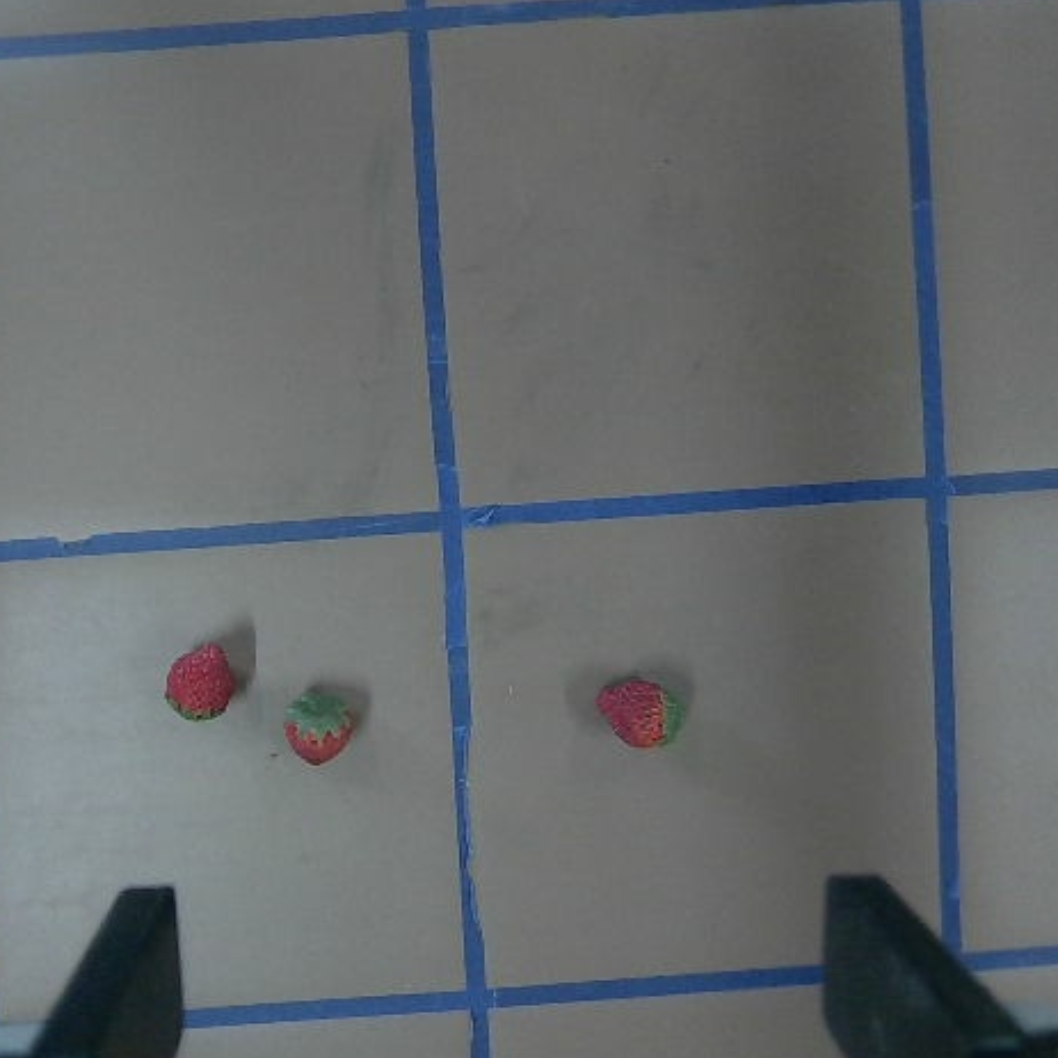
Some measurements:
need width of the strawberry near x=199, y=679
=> I'd put it at 3.1 cm.
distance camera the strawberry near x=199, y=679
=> Looks like 48.8 cm.
